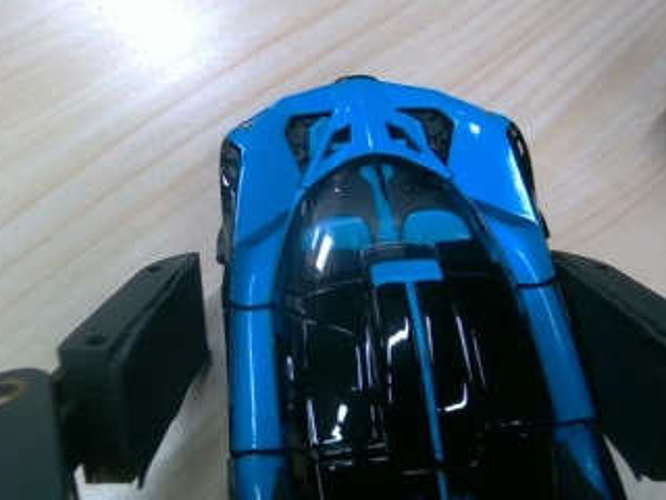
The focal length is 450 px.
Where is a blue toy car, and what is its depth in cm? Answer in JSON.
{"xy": [408, 388], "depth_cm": 6.0}
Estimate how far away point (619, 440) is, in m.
0.07
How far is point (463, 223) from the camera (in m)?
0.09
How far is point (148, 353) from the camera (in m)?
0.07
